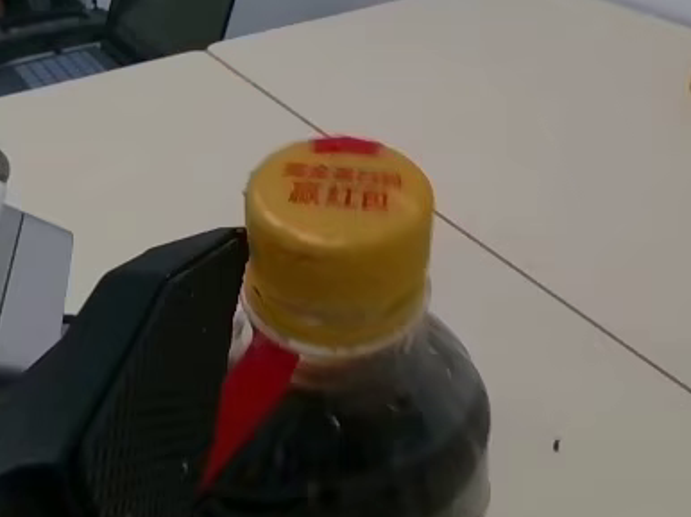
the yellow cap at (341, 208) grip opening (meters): 0.024
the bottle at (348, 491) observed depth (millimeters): 109
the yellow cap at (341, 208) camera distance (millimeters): 95
